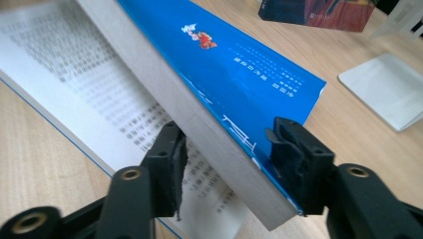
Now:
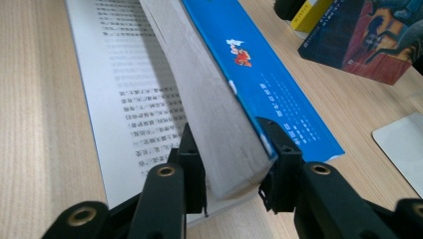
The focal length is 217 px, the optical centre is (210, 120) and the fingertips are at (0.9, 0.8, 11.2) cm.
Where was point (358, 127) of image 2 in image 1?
[324, 73]
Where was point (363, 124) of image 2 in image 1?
[329, 70]
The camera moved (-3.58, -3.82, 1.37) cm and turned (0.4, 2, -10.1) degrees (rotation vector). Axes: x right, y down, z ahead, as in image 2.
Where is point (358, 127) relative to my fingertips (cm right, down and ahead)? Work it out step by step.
Match in image 1: (324, 73)
Lens distortion: small
Without the rotation = (324, 73) rotated by (-0.4, -2, 10.1) degrees = (321, 95)
Shift in x = 321 - 358 = -37 px
Pixels from centre = 321 - 210 = 111 px
Depth = (focal length * move right - pixels from centre * move ahead) / shift = (217 * (-3.58) - 111 * 1.37) / (-37) = (-776.86 - 152.07) / (-37) = -928.93 / (-37) = 25.1 cm
Right of the camera ~ 17.3 cm
Down from the camera ~ 0.9 cm
Offset = (right, down, depth) - fingertips = (17.3, 0.9, 25.1) - (0.9, 0.8, 11.2) = (16.4, 0.1, 13.9) cm
Would closing now pinch that exact spot? no
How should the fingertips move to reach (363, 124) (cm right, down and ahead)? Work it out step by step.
Match in image 1: (329, 70)
Lens distortion: small
Without the rotation = (329, 70) rotated by (-0.4, -2, 10.1) degrees = (326, 93)
Shift in x = 326 - 363 = -37 px
Pixels from centre = 326 - 210 = 116 px
Depth = (focal length * move right - pixels from centre * move ahead) / shift = (217 * (-3.58) - 116 * 1.37) / (-37) = (-776.86 - 158.92) / (-37) = -935.78 / (-37) = 25.3 cm
Right of the camera ~ 18.0 cm
Down from the camera ~ 0.6 cm
Offset = (right, down, depth) - fingertips = (18.0, 0.6, 25.3) - (0.9, 0.8, 11.2) = (17.1, -0.2, 14.1) cm
Would closing now pinch that exact spot? no
